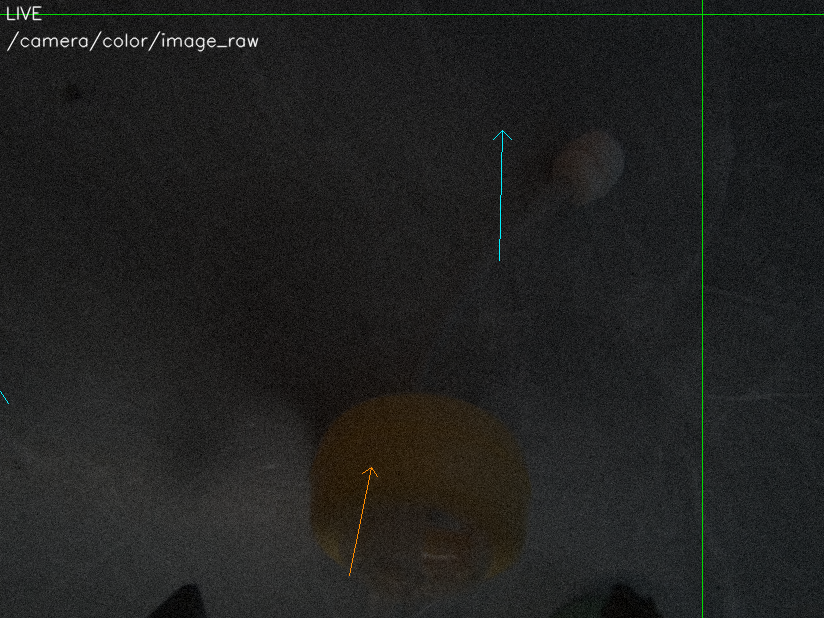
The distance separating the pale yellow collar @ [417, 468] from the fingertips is 29mm.
